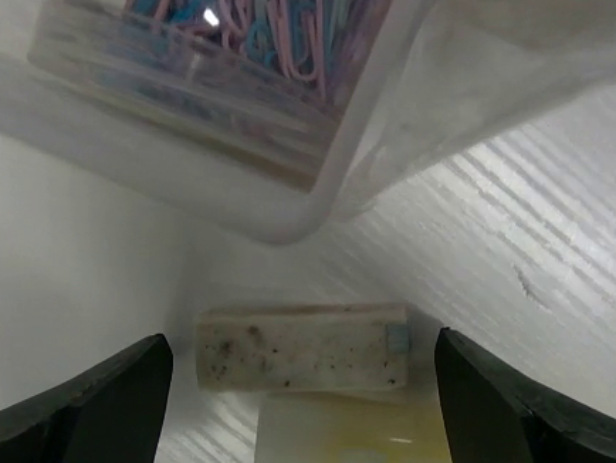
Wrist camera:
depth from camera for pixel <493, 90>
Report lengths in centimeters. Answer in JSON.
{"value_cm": 14.2}
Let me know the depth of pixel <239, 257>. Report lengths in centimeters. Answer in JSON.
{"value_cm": 15.0}
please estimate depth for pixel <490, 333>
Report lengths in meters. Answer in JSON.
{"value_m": 0.149}
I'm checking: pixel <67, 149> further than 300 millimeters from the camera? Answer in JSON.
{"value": false}
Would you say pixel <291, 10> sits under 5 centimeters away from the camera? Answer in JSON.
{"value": false}
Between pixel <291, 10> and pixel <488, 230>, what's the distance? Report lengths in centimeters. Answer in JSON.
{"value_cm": 7.7}
